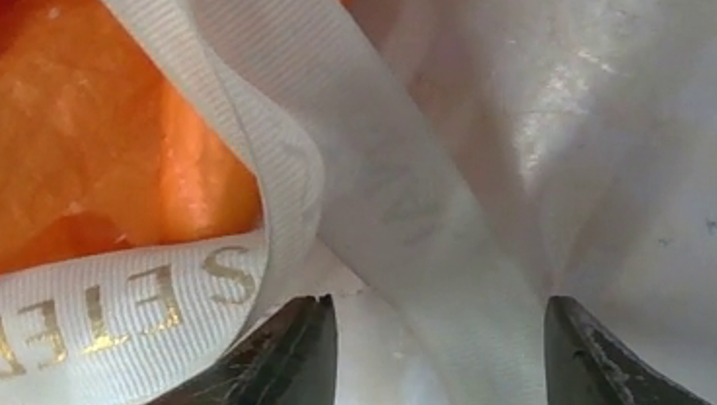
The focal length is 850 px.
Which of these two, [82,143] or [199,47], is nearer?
[199,47]

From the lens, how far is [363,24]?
0.521 ft

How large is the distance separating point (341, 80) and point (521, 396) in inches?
2.68

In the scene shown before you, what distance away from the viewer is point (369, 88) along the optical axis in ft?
0.462

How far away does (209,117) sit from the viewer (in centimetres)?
12.5

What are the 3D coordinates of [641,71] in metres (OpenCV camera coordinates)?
(0.048, -0.022, 0.138)

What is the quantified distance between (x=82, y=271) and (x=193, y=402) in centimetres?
5.2

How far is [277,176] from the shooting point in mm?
128

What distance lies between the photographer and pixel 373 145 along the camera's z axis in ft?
0.480

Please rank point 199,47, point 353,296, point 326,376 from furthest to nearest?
point 353,296 > point 326,376 > point 199,47

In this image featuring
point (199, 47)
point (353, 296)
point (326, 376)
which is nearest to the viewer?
point (199, 47)

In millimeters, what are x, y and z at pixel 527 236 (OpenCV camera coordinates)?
(31, 6, 151)

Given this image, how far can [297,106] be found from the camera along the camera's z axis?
13.6cm

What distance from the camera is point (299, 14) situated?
130 mm

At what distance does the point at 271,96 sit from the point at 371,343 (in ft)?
0.193

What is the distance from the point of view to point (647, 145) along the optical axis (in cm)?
14.0

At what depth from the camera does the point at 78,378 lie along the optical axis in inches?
5.48

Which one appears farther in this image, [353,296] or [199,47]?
[353,296]

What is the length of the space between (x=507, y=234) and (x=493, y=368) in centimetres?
2.6

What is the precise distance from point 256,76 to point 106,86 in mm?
27

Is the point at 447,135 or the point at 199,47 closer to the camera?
the point at 199,47

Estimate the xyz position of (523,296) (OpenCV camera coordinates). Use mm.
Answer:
(31, 17, 153)
